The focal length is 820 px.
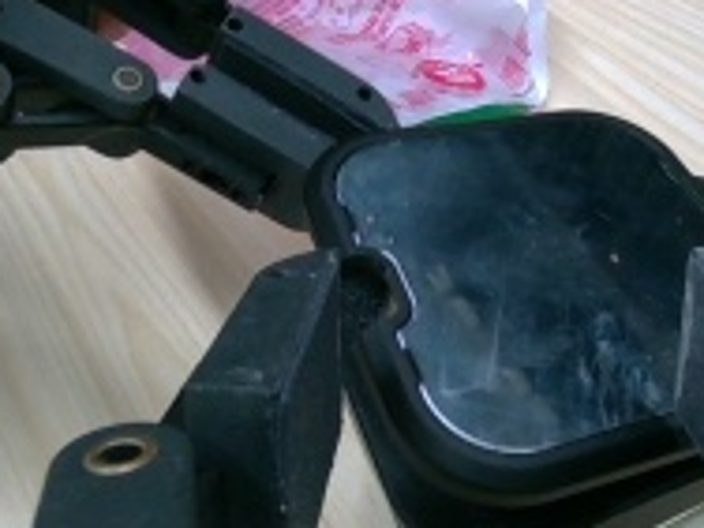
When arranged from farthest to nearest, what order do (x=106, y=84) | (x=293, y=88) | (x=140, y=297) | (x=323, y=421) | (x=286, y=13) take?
(x=286, y=13)
(x=140, y=297)
(x=293, y=88)
(x=106, y=84)
(x=323, y=421)

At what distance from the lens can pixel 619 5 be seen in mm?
331

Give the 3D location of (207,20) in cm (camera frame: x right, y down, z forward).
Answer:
(-2.8, -4.8, 16.6)

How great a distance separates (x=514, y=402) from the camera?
0.12m

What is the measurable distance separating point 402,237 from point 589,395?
41 mm

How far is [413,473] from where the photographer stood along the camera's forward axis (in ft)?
0.40

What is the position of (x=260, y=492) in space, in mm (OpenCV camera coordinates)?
(-8, 20, 72)

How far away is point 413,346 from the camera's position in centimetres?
12.8

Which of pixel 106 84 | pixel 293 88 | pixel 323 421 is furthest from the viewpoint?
pixel 293 88

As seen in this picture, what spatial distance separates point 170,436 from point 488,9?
0.24 meters

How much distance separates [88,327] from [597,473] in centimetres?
18.9

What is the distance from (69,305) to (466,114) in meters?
0.14

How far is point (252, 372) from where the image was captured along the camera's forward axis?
0.07 m

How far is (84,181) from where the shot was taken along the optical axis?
0.31m

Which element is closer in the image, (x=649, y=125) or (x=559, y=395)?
(x=559, y=395)

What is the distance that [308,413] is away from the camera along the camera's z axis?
7.9cm

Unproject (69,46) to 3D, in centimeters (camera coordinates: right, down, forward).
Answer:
(-4.7, -3.7, 14.4)

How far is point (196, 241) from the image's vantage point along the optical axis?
280mm

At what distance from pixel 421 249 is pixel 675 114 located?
7.44 inches

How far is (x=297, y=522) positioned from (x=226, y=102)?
0.10 metres

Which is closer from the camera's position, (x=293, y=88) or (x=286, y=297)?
(x=286, y=297)

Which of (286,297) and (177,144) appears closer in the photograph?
(286,297)

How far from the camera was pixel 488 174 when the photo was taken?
0.478 feet
